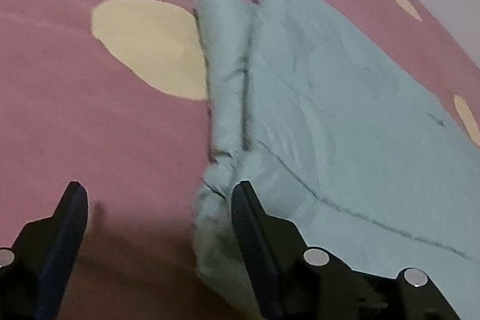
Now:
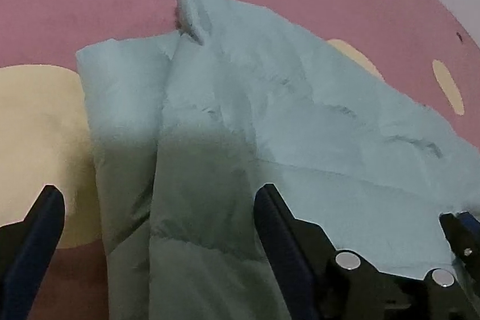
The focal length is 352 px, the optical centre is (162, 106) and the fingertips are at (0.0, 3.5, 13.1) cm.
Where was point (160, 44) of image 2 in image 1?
[248, 2]
